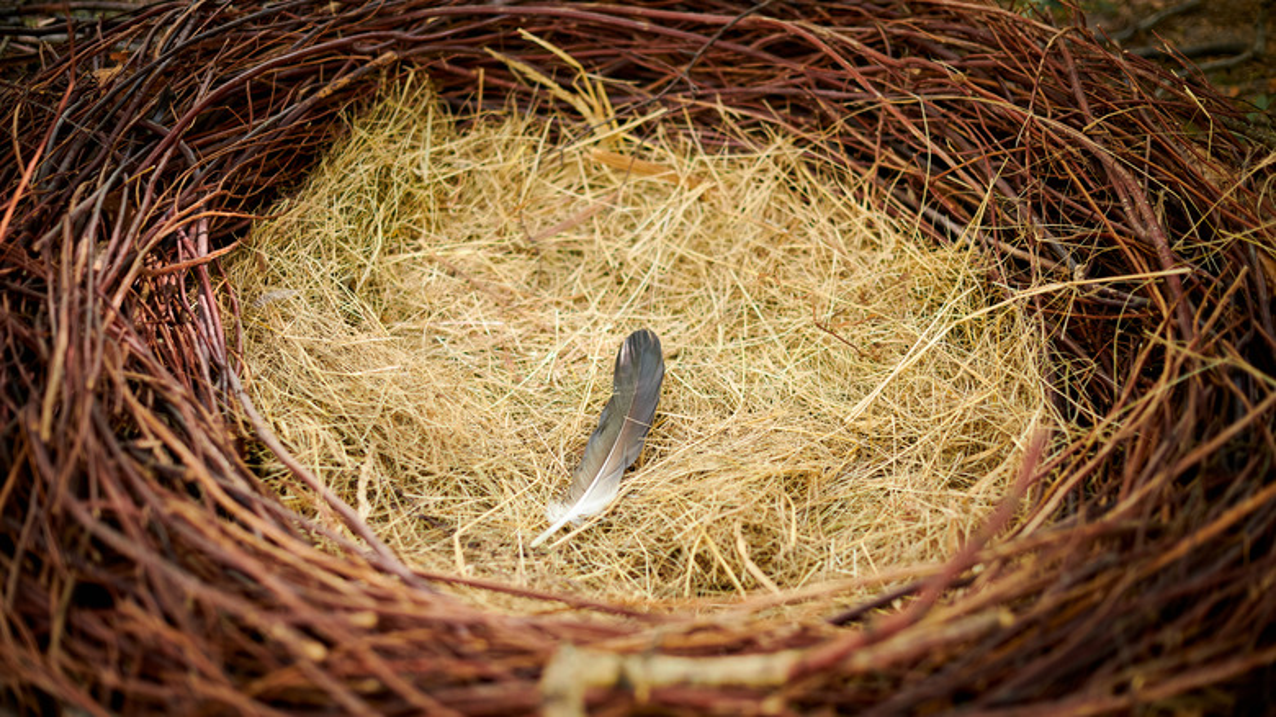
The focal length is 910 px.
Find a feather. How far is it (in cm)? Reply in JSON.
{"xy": [614, 432], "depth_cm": 55.9}
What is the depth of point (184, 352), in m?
0.53
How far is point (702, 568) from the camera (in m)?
0.53
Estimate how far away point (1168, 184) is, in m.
0.56
